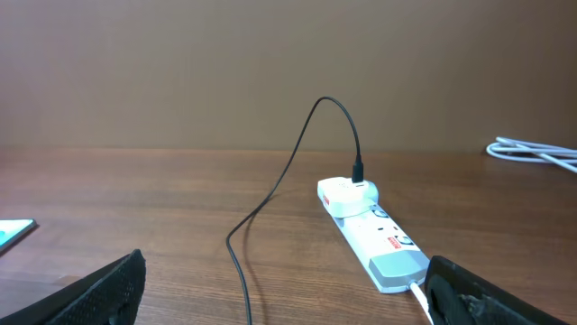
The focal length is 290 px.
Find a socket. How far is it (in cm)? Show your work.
Pixel: (374, 225)
Edge pixels: (340, 177), (409, 284)
Size in the image = sqrt((409 - 340)^2 + (284 - 177)^2) = 127 px
True size ≈ 15.2 cm
Distance from the camera = focal length * true size / size in the image = 290 * 15.2 / 127 = 34.7 cm
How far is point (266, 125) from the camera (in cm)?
62.1
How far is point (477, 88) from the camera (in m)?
0.531
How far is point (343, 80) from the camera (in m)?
0.558
